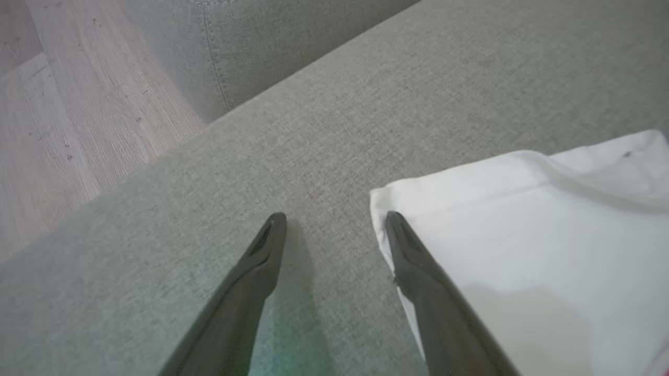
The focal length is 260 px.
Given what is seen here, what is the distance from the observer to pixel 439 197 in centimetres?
10.8

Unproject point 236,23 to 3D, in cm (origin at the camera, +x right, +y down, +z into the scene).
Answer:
(-8.0, -14.3, 20.3)

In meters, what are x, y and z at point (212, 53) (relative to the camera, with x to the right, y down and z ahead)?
(-0.102, -0.122, 0.210)

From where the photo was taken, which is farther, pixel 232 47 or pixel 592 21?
pixel 232 47

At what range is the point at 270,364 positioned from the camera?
0.307 ft

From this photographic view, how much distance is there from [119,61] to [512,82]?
786 millimetres

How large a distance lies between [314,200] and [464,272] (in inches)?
2.62

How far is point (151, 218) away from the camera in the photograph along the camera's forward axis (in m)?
0.12

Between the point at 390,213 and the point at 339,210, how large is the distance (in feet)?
0.07

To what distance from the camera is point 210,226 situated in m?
0.11

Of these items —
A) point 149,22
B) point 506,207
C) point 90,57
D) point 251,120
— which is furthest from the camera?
point 90,57

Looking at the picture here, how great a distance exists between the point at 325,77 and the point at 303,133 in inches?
1.54

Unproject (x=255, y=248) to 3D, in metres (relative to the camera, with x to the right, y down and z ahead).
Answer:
(-0.026, 0.017, 0.085)

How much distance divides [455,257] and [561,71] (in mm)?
113

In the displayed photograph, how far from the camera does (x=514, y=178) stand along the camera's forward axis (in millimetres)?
107

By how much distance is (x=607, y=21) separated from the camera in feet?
0.45

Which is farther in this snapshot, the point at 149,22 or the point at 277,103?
the point at 149,22

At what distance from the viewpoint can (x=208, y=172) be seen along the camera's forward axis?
4.85 inches

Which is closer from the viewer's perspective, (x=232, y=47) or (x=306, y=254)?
(x=306, y=254)

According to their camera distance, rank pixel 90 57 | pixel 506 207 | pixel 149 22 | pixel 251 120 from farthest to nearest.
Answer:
pixel 90 57 > pixel 149 22 > pixel 251 120 > pixel 506 207

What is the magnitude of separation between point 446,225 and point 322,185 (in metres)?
0.06

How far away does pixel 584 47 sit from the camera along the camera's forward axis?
129mm

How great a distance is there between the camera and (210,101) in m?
0.24
